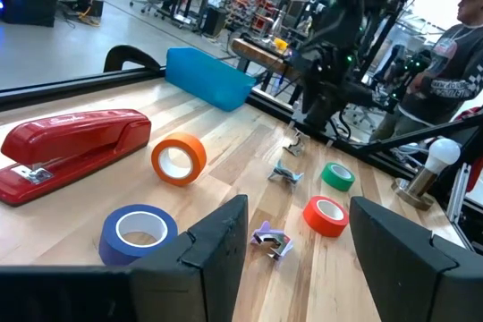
I need to center on the stapler near (62, 147). Shift left or right? Reply in plain English.
Easy: left.
what's the forward distance to the orange roll near (179, 175) from the fingertips along the gripper's axis
Reply in plain English.
Approximately 23.8 cm.
Looking at the image, how far left or right of the fingertips is the orange roll near (179, 175)? Reply in plain English.
For the orange roll near (179, 175): 12.9 cm to the left.
How far does the hand need to go straight ahead to be even with the green tape roll near (338, 177)? Reply in plain English.
Something like 40.5 cm.
I need to line up with the green tape roll near (338, 177). How far sideways? Reply in plain English.
10.9 cm to the right, approximately.
gripper pushed 8 cm where it points... still short of the stapler near (62, 147)?
Yes
